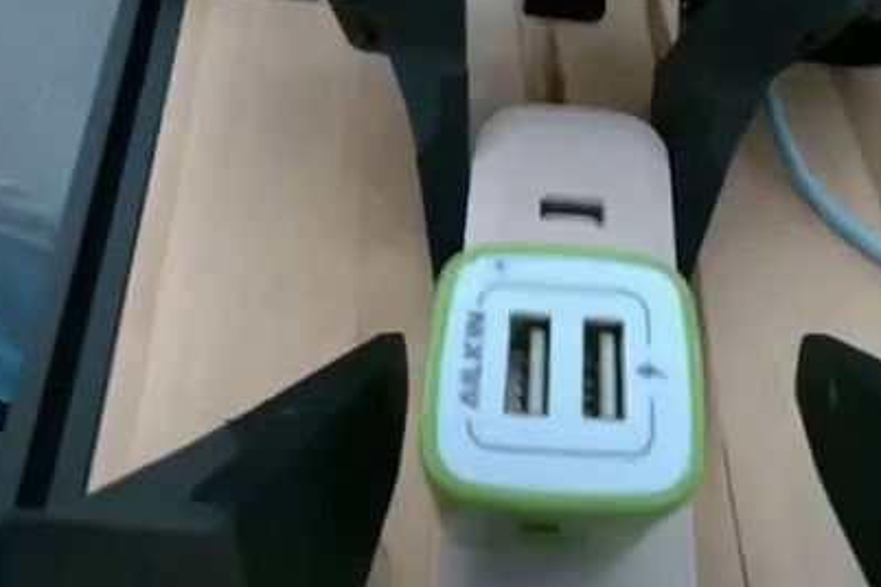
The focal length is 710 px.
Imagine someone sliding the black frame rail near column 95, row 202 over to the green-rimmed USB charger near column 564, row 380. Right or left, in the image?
right
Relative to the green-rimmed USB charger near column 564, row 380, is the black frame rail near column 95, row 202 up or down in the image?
up
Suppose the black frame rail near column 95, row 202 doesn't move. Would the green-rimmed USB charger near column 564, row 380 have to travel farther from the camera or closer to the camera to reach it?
farther
